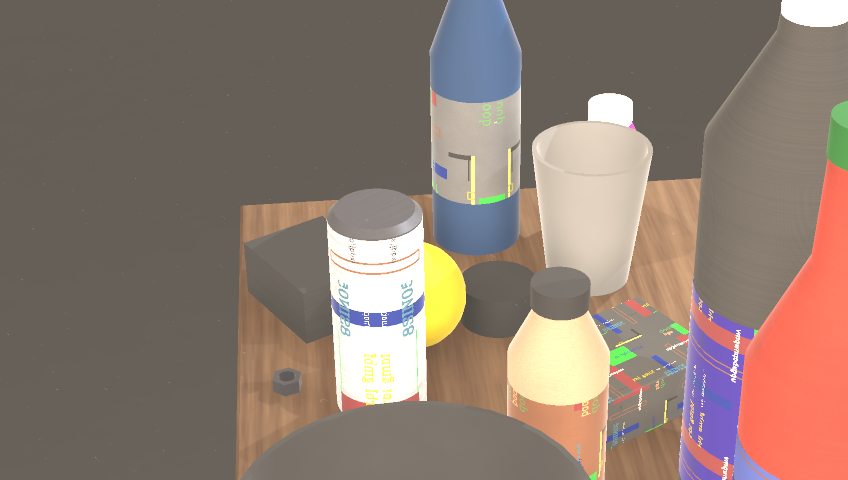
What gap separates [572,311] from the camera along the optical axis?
809 mm

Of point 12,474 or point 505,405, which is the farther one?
point 12,474

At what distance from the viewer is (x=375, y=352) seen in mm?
915

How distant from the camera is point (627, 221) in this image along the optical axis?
40.79 inches

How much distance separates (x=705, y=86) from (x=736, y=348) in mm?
2536

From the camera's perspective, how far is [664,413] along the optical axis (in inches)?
37.03

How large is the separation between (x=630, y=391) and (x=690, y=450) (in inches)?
3.91

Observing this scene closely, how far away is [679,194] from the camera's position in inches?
46.36

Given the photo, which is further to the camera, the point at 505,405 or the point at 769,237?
the point at 505,405

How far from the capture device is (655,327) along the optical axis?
3.179ft

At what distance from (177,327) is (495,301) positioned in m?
1.587

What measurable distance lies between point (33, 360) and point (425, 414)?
1761 mm

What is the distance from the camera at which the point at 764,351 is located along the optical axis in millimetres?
662

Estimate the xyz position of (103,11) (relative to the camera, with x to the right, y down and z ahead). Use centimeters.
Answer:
(-71.3, -50.8, 362.8)

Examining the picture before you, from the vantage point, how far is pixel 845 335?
0.636m

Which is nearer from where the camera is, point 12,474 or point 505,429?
point 505,429

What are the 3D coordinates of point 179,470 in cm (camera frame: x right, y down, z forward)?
(-33.5, 31.5, 223.4)
